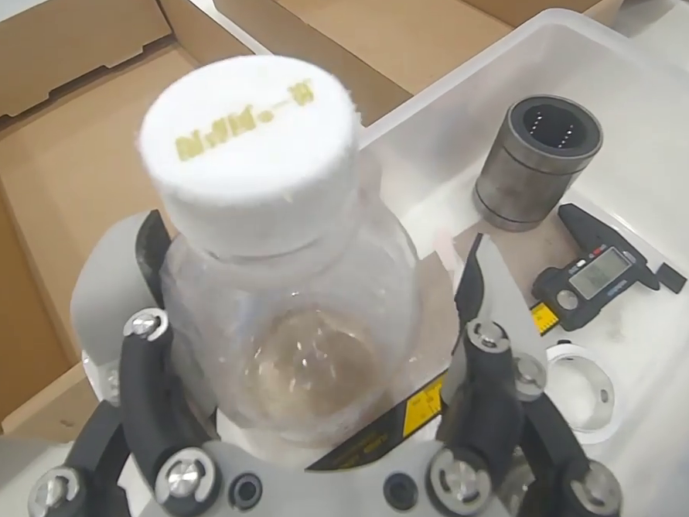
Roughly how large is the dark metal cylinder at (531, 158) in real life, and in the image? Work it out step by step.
Physical size ≈ 8.2 cm
Endpoints: (486, 218), (574, 103)
Apparent size = √((574 − 486)² + (218 − 103)²) = 145 px
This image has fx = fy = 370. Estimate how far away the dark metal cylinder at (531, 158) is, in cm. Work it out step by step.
Depth = focal length × physical size ÷ apparent size = 370 × 8.2 ÷ 145 = 20.9 cm
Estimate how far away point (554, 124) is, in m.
0.209
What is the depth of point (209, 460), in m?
0.060
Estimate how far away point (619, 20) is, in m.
0.360
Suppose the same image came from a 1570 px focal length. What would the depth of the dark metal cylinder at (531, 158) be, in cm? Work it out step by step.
Depth = focal length × physical size ÷ apparent size = 1570 × 8.2 ÷ 145 = 88.8 cm
